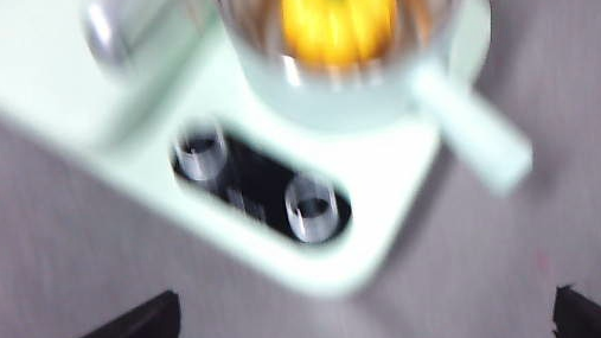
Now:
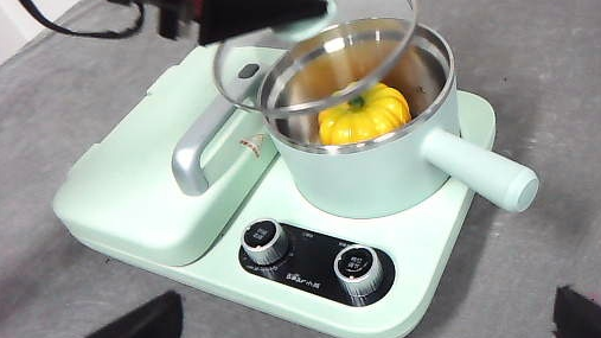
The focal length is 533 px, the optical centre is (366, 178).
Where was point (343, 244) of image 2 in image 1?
[296, 170]
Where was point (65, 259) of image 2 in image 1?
out of view
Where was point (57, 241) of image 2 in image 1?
out of view
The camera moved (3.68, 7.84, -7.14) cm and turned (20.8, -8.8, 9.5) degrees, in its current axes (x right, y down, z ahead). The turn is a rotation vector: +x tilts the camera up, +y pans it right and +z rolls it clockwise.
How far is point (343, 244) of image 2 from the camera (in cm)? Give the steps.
Same point in image 1: (296, 170)
Lens distortion: small
With the camera's turn undone = (296, 170) rotated by (-20.8, 8.8, -9.5) degrees = (393, 376)
Parallax in y = 376 - 244 = 132 px
Pixels from centre = 376 - 178 = 198 px
Depth = (focal length · move down - pixels from centre · move ahead) / parallax = (533 · 7.84 - 198 · (-7.14)) / 132 = (4178.72 - (-1413.72)) / 132 = 5592.44 / 132 = 42.4 cm
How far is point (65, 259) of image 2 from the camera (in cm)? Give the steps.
Same point in image 1: out of view, so can't triangulate
Depth ≈ 55.4 cm
